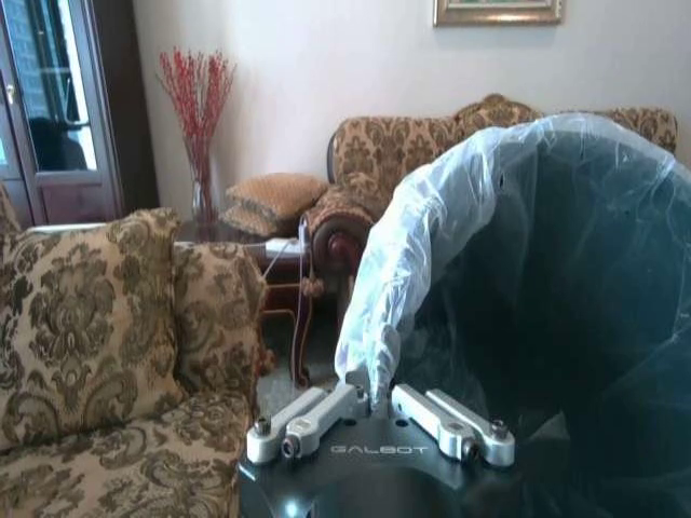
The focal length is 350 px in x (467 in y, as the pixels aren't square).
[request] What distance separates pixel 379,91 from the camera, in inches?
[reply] 86.3
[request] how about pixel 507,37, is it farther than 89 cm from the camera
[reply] Yes
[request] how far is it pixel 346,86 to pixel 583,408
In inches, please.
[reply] 83.9
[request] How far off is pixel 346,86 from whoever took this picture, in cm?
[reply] 217.5
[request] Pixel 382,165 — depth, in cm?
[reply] 196.5
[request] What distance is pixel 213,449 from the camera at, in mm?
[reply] 702
